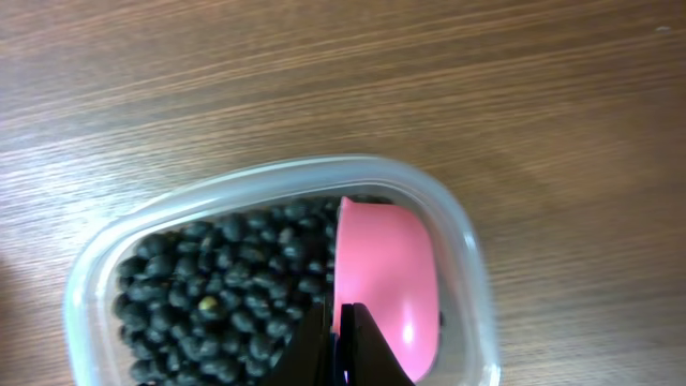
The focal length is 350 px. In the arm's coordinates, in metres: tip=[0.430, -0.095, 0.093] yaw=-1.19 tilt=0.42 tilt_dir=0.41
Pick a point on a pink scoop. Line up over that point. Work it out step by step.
Pink scoop: at (384, 278)
Spot straight below the gripper: (342, 250)
Offset right in the picture ≈ 0.015 m
Offset up in the picture ≈ 0.005 m, ignoring height (the point only appears below the landing spot because of the viewpoint)
Picture right, in the arm's axes = (cos(yaw), sin(yaw)) = (cos(-1.19), sin(-1.19)) = (0.372, -0.928)
Picture up, in the arm's axes = (-sin(yaw), cos(yaw)) = (0.928, 0.372)
Move = offset right · picture right + offset up · picture up = 0.015 · (0.372, -0.928) + 0.005 · (0.928, 0.372) = (0.010, -0.012) m
New position = tip + move = (0.430, -0.095) + (0.010, -0.012) = (0.440, -0.107) m
Length of the move = √(0.010² + (-0.012)²) = 0.016 m
Lined up to begin with (within 0.02 m)? 0.016 < 0.02, so yes
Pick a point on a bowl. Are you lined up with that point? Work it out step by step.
Bowl: at (263, 186)
Spot straight below the gripper: (342, 250)
Offset right in the picture ≈ -0.047 m
Offset up in the picture ≈ 0.037 m
Picture right, in the arm's axes = (cos(yaw), sin(yaw)) = (cos(-1.19), sin(-1.19)) = (0.372, -0.928)
Picture up, in the arm's axes = (-sin(yaw), cos(yaw)) = (0.928, 0.372)
Move = offset right · picture right + offset up · picture up = -0.047 · (0.372, -0.928) + 0.037 · (0.928, 0.372) = (0.017, 0.057) m
New position = tip + move = (0.430, -0.095) + (0.017, 0.057) = (0.447, -0.038) m
Length of the move = √(0.017² + 0.057²) = 0.059 m
Lined up (within 0.02 m)? 0.059 ≥ 0.02, so no
